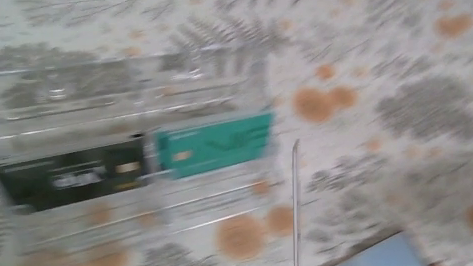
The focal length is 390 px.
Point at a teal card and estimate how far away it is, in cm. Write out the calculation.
Position in the image: (190, 152)
Endpoints: (158, 156), (268, 138)
Span in the image = sqrt((268 - 158)^2 + (156 - 138)^2) = 111 px
Physical span: about 9.1 cm
Depth = focal length * physical span / span in the image = 390 * 9.1 / 111 = 32.0 cm
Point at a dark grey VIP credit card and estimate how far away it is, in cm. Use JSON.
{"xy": [59, 180], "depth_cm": 26.3}
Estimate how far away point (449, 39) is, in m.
0.551
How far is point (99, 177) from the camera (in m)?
0.277
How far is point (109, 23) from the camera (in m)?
0.404
